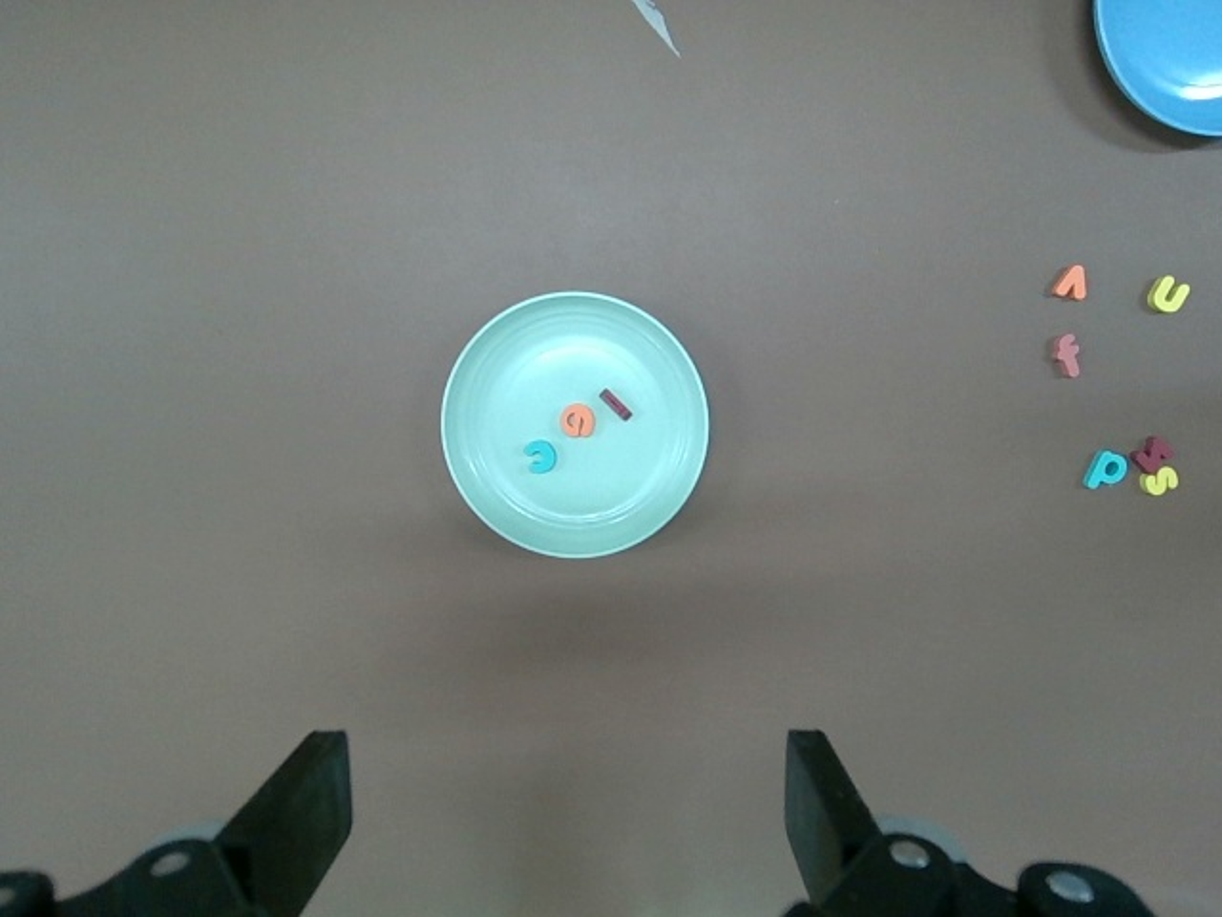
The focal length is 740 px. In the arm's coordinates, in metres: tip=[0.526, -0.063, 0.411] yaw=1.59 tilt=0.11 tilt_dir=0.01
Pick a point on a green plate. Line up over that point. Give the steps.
Green plate: at (554, 352)
Going straight down, the gripper lands at: (604, 442)
Error right in the picture ≈ -0.037 m
Error up in the picture ≈ 0.069 m
Picture right, in the arm's axes = (cos(yaw), sin(yaw)) = (cos(1.59), sin(1.59)) = (-0.019, 1.000)
Picture up, in the arm's axes = (-sin(yaw), cos(yaw)) = (-1.000, -0.019)
Move = error right * picture right + error up * picture up = -0.037 * (-0.019, 1.000) + 0.069 * (-1.000, -0.019) = (-0.068, -0.038) m
New position = tip + move = (0.526, -0.063) + (-0.068, -0.038) = (0.458, -0.101) m
Distance to move = sqrt((-0.068)^2 + (-0.038)^2) = 0.078 m
Lined up before moving (within 0.02 m)? 0.078 >= 0.02, so no
